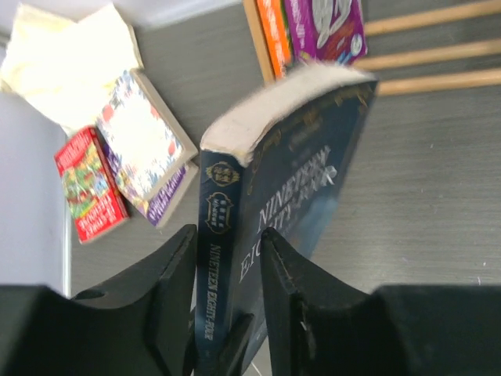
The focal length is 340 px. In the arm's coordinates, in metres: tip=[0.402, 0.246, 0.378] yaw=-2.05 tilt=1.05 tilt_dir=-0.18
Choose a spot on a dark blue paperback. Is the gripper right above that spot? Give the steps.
Dark blue paperback: pixel (278, 146)
Going straight down, the gripper lands at: (226, 233)
Error right in the image ≈ 0.024 m
Error up in the image ≈ 0.035 m
Image right, in the arm's axes = (cos(yaw), sin(yaw)) = (cos(-2.05), sin(-2.05)) = (-0.461, -0.887)
Image up, in the arm's axes = (-sin(yaw), cos(yaw)) = (0.887, -0.461)
Move = error right · image right + error up · image up = 0.024 · (-0.461, -0.887) + 0.035 · (0.887, -0.461) = (0.020, -0.037) m
New position = tip + move = (0.402, 0.246) + (0.020, -0.037) = (0.422, 0.209) m
Distance to move = √(0.020² + (-0.037)²) = 0.042 m
Lined up (within 0.02 m)? 0.042 ≥ 0.02, so no
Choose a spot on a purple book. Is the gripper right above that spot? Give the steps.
Purple book: pixel (326, 30)
Going straight down, the gripper lands at: (226, 233)
Error right in the image ≈ 0.004 m
Error up in the image ≈ 0.208 m
Image right, in the arm's axes = (cos(yaw), sin(yaw)) = (cos(-2.05), sin(-2.05)) = (-0.461, -0.887)
Image up, in the arm's axes = (-sin(yaw), cos(yaw)) = (0.887, -0.461)
Move = error right · image right + error up · image up = 0.004 · (-0.461, -0.887) + 0.208 · (0.887, -0.461) = (0.183, -0.099) m
New position = tip + move = (0.402, 0.246) + (0.183, -0.099) = (0.585, 0.147) m
Distance to move = √(0.183² + (-0.099)²) = 0.208 m
Lined up (within 0.02 m)? 0.208 ≥ 0.02, so no
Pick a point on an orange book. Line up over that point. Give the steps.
Orange book: pixel (273, 16)
Going straight down, the gripper lands at: (226, 233)
Error right in the image ≈ -0.036 m (as if seen from straight overhead; perspective puts the point's pixel right of the landing spot)
Error up in the image ≈ 0.208 m
Image right, in the arm's axes = (cos(yaw), sin(yaw)) = (cos(-2.05), sin(-2.05)) = (-0.461, -0.887)
Image up, in the arm's axes = (-sin(yaw), cos(yaw)) = (0.887, -0.461)
Move = error right · image right + error up · image up = -0.036 · (-0.461, -0.887) + 0.208 · (0.887, -0.461) = (0.201, -0.064) m
New position = tip + move = (0.402, 0.246) + (0.201, -0.064) = (0.603, 0.182) m
Distance to move = √(0.201² + (-0.064)²) = 0.211 m
Lined up already (within 0.02 m)? 0.211 ≥ 0.02, so no
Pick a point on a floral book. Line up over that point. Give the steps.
Floral book: pixel (149, 142)
Going straight down, the gripper lands at: (226, 233)
Error right in the image ≈ -0.309 m
Error up in the image ≈ 0.143 m
Image right, in the arm's axes = (cos(yaw), sin(yaw)) = (cos(-2.05), sin(-2.05)) = (-0.461, -0.887)
Image up, in the arm's axes = (-sin(yaw), cos(yaw)) = (0.887, -0.461)
Move = error right · image right + error up · image up = -0.309 · (-0.461, -0.887) + 0.143 · (0.887, -0.461) = (0.269, 0.208) m
New position = tip + move = (0.402, 0.246) + (0.269, 0.208) = (0.671, 0.454) m
Distance to move = √(0.269² + 0.208²) = 0.340 m
Lined up already (within 0.02 m)? 0.340 ≥ 0.02, so no
